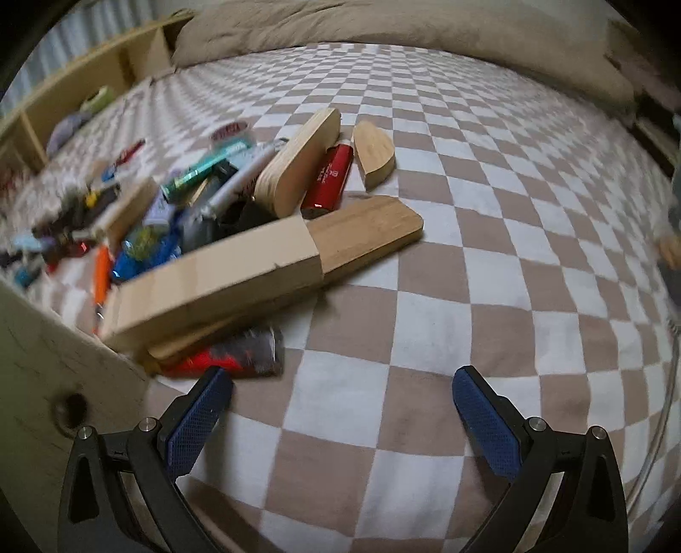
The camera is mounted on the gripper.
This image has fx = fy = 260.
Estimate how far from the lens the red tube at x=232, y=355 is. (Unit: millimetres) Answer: 108
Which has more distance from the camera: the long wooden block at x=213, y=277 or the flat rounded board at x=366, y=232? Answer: flat rounded board
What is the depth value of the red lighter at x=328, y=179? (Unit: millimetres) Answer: 164
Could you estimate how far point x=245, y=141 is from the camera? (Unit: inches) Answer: 7.4
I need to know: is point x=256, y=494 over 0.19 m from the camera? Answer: no
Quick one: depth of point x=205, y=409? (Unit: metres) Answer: 0.082
